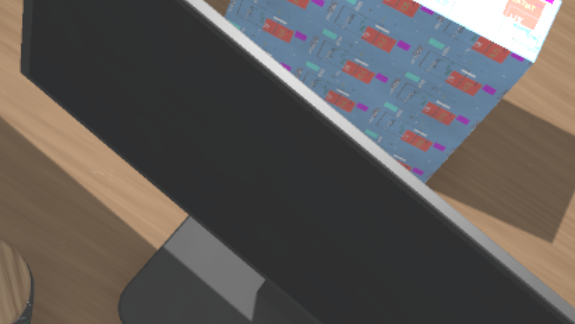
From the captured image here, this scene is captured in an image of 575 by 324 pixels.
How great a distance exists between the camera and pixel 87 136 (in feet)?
4.36

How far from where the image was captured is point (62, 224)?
1.30 m

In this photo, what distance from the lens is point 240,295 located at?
1303mm

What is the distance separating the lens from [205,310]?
50.96 inches

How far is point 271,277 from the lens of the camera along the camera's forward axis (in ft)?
3.97

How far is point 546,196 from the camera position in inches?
54.49

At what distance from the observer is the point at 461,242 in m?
0.92

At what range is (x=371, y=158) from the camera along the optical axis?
911 millimetres
